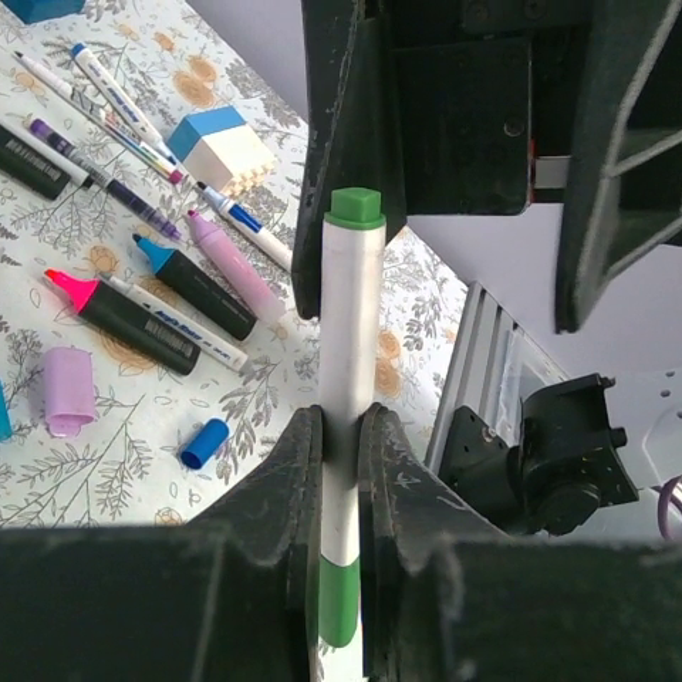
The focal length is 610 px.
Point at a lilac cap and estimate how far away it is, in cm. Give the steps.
Location: (68, 361)
Opposite edges: (66, 346), (72, 436)
Size in pixels = sqrt((72 - 66)**2 + (436 - 346)**2) = 90 px
True size ~ 4.7 cm
Distance from the camera = focal length * true size / size in pixels = 610 * 4.7 / 90 = 31.9 cm
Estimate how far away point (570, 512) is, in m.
0.41
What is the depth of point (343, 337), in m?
0.13
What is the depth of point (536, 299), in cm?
73.2
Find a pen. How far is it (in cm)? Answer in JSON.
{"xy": [39, 127], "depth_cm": 39.4}
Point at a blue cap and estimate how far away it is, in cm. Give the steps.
Location: (198, 451)
Opposite edges: (186, 465), (224, 422)
Size in pixels = sqrt((224 - 186)**2 + (465 - 422)**2) = 57 px
True size ~ 3.3 cm
Distance from the camera = focal length * true size / size in pixels = 610 * 3.3 / 57 = 35.3 cm
